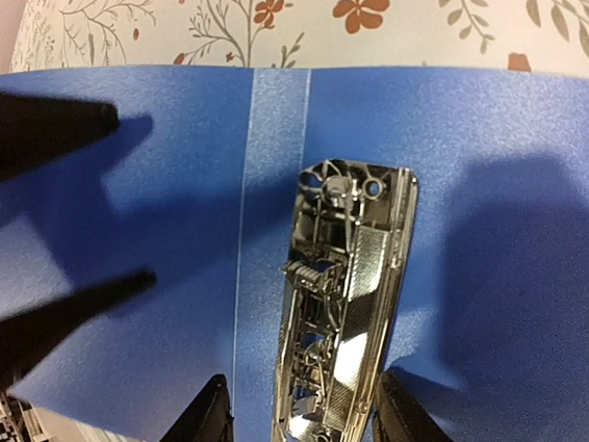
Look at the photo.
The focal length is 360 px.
To come in line with the gripper, should the blue cover at 510,343 be moved right or left in this photo?

Left

in the frame, does the blue cover at 510,343 sit left or right of the chrome clip?

Right

Should the gripper be moved down or up in the picture so that it moves away from the blue cover at 510,343?

Down

